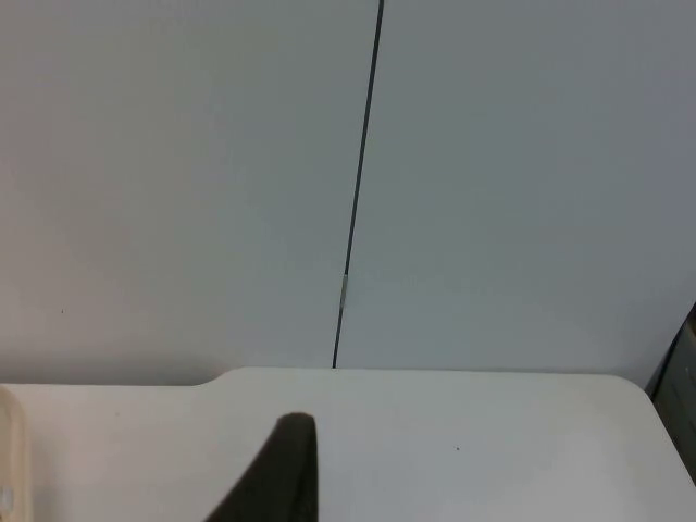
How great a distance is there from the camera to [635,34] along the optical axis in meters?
0.541

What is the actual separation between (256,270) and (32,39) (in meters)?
0.279

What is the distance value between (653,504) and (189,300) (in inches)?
20.22

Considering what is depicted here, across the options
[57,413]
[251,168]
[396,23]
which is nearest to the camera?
[396,23]

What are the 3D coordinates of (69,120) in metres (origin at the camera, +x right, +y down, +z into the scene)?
(-0.231, -0.133, 0.557)

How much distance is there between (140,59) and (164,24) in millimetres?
35

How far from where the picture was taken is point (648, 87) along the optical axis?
572 millimetres

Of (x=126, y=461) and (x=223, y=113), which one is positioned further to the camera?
(x=126, y=461)

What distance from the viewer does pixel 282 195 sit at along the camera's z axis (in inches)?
24.27

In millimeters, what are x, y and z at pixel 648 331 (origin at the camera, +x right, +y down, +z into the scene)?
(350, 59, 775)

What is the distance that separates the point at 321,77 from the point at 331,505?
1.284 ft

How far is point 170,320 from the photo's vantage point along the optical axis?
70.8 centimetres

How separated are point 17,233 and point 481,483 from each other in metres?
0.509

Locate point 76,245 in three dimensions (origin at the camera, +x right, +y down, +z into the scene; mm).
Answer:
(-258, -33, 637)

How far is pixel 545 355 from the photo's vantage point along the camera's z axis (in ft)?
2.581

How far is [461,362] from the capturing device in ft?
2.574

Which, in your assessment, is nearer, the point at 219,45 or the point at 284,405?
the point at 219,45

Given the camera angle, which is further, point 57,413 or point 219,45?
point 57,413

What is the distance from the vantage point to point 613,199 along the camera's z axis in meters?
0.646

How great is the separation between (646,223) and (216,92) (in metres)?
0.434

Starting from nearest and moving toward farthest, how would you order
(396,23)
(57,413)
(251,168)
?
1. (396,23)
2. (251,168)
3. (57,413)

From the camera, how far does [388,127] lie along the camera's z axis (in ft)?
1.898

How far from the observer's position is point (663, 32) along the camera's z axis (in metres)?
0.541
